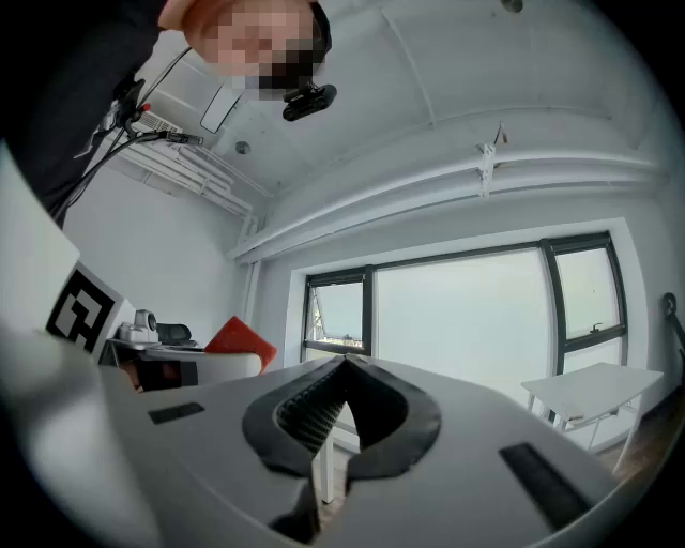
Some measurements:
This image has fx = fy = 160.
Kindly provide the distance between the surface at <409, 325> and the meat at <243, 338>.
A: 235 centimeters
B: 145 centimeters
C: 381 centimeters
B
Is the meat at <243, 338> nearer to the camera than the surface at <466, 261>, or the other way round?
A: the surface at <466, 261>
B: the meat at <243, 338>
B
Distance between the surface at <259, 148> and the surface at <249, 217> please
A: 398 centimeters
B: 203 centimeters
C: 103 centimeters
C
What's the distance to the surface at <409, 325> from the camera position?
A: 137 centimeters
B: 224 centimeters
A
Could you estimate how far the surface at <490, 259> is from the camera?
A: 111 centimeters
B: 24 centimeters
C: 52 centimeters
A
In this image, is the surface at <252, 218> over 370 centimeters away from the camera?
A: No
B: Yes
A
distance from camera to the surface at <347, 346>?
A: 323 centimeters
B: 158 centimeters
B
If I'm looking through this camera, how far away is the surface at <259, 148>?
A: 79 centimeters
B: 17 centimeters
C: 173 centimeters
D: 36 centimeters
C
